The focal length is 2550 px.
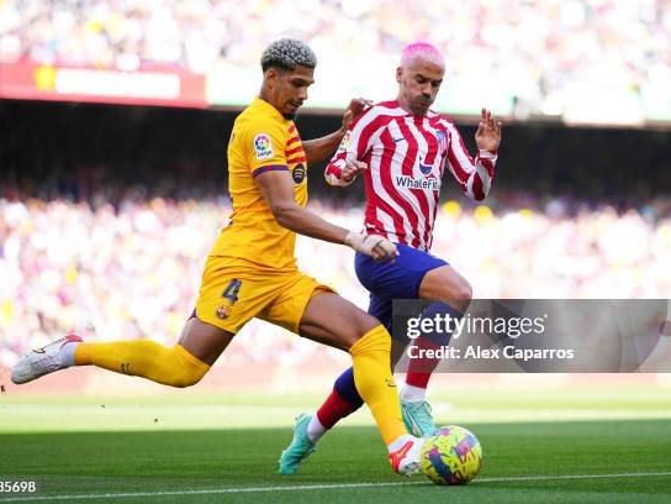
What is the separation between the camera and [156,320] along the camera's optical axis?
39.3m

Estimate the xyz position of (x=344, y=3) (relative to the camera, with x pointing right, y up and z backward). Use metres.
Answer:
(0.16, 4.18, -42.97)

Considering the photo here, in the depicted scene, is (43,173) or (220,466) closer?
(220,466)

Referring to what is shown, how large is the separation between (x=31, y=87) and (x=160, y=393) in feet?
16.0

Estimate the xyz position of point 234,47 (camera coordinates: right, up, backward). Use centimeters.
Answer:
(-157, 319, -3996)

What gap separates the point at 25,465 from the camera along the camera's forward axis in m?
15.2

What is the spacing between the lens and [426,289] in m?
13.1

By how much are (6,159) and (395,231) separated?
2668cm

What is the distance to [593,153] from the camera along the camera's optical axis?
47.4 m

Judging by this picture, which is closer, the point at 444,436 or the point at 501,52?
the point at 444,436

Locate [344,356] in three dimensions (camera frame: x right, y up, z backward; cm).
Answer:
(15, -166, -4069)

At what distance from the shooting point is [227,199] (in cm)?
4271

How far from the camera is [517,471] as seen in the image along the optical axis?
45.2 ft

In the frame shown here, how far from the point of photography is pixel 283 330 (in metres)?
40.5

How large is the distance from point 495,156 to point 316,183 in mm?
30940

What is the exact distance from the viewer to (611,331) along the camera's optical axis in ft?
132

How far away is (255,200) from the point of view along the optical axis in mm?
12264

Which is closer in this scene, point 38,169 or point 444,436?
point 444,436

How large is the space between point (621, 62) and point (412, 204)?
3021cm

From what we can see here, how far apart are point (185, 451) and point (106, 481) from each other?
516 cm

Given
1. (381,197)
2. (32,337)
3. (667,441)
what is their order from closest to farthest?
(381,197) → (667,441) → (32,337)

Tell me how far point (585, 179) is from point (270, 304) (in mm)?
35188

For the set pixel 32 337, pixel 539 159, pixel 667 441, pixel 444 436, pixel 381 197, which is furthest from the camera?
pixel 539 159
